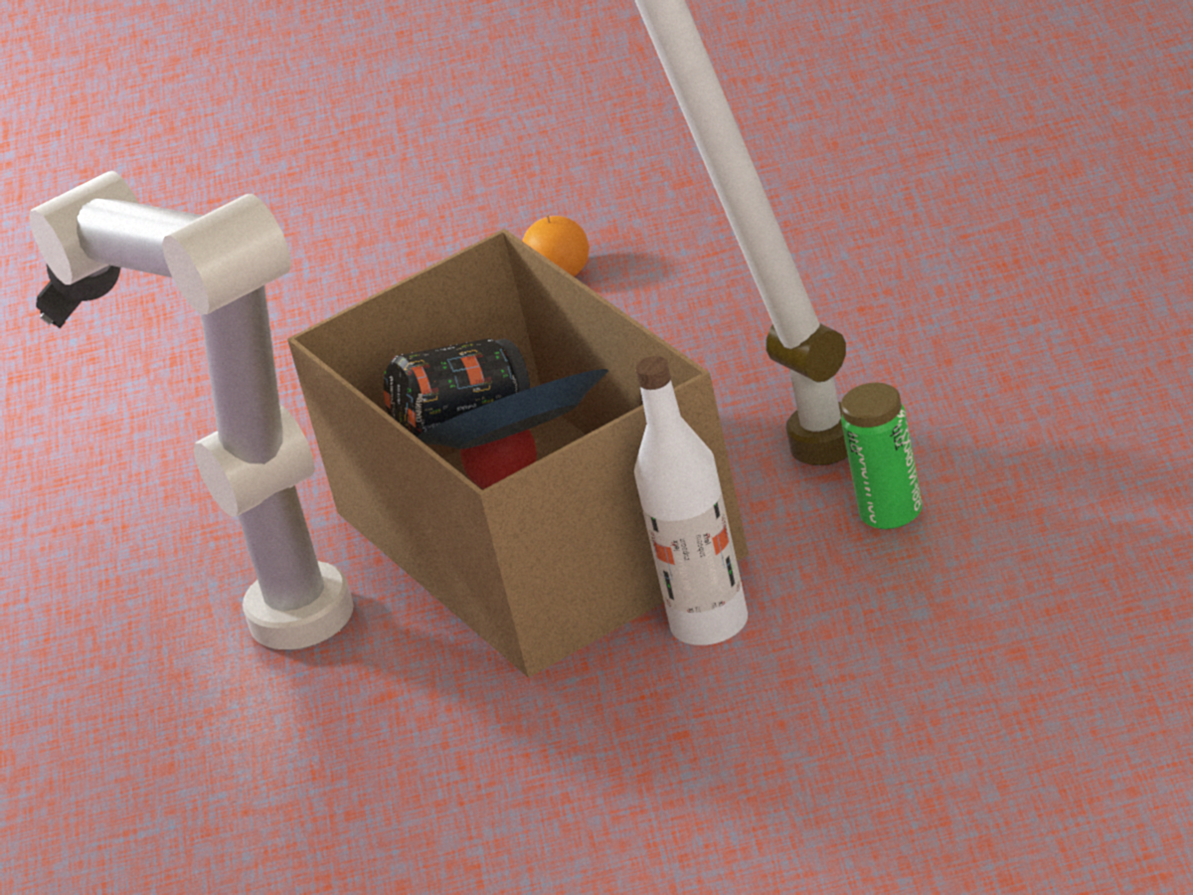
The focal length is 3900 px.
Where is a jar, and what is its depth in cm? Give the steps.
Location: (451, 381)
Edge pixels: (386, 404), (517, 349)
Size in pixels = sqrt((517 - 386)**2 + (404 - 349)**2) = 142 px
Actual size ~ 14.1 cm
Depth = focal length * actual size / size in pixels = 3900 * 14.1 / 142 = 387.3 cm
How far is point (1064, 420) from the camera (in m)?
3.90
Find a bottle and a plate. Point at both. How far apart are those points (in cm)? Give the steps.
Bottle: at (686, 518), depth ~ 363.6 cm
Plate: at (513, 413), depth ~ 375.7 cm
Offset across the image ~ 19.2 cm
Depth offset = 375.7 - 363.6 = 12.1 cm
Distance = sqrt(offset across the image**2 + depth offset**2) = sqrt(19.2**2 + 12.1**2) = 22.7 cm
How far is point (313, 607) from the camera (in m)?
3.83
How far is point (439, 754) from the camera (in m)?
3.67
